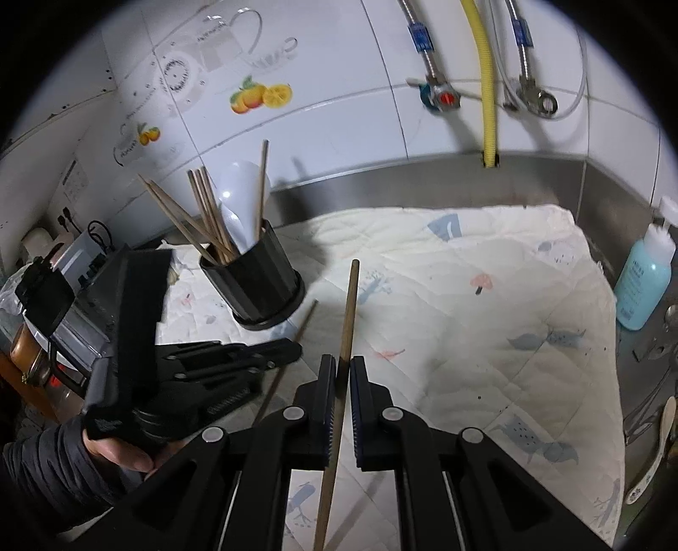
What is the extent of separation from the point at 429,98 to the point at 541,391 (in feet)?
1.063

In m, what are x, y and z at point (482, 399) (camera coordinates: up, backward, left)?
(-0.099, -0.187, -0.126)

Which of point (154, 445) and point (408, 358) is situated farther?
point (408, 358)

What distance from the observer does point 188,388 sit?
121 mm

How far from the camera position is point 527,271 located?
26.2cm

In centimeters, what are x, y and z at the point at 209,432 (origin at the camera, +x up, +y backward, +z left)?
(-4.6, -6.4, 4.1)

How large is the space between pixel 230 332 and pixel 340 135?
0.324 meters

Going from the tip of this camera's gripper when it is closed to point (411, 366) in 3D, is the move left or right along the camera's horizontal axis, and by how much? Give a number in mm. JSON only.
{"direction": "right", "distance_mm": 69}

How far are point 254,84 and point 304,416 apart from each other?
1.312 feet

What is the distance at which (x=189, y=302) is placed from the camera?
0.404 meters

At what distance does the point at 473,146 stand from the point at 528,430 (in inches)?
14.22

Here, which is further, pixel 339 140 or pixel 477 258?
pixel 339 140

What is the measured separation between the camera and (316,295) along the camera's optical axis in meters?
0.345

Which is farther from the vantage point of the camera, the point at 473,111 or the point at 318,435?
the point at 473,111

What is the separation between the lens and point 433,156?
31.8 cm

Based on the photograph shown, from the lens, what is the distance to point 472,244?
32.2cm

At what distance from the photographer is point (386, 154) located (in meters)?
0.343

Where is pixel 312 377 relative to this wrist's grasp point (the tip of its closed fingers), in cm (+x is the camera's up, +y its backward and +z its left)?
(-5.9, -12.9, 3.0)

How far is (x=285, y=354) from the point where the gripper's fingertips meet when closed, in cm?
9.9

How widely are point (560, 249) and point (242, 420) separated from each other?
0.448 metres

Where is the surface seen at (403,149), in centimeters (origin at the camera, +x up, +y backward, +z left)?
(20.1, -33.3, -9.3)

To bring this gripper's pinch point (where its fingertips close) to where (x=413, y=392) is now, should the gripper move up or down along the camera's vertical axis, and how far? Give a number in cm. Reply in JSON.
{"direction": "down", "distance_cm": 6.1}

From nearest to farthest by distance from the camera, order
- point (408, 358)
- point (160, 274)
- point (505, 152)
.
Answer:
point (160, 274) < point (408, 358) < point (505, 152)

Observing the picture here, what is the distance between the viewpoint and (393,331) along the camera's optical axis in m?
0.275

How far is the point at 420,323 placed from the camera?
272 millimetres

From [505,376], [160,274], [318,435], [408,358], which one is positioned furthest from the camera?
[408,358]

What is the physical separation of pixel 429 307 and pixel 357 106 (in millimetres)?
288
